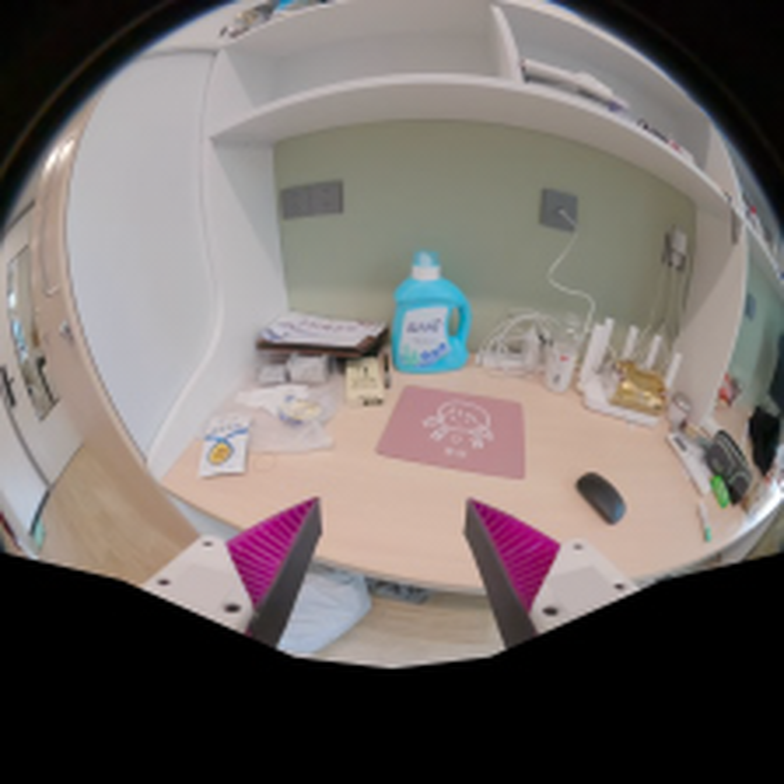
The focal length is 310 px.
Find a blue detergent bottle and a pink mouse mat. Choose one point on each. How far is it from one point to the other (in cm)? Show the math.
Blue detergent bottle: at (428, 320), depth ≈ 64.2 cm
Pink mouse mat: at (453, 432), depth ≈ 55.7 cm
Difference across the image ≈ 23.0 cm
Depth difference = 64.2 − 55.7 = 8.5 cm
Straight-line distance = √(difference across the image² + depth difference²) = √(23.0² + 8.5²) = 24.5 cm
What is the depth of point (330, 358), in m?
0.700
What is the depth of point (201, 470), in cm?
46.6
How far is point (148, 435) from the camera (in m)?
0.427
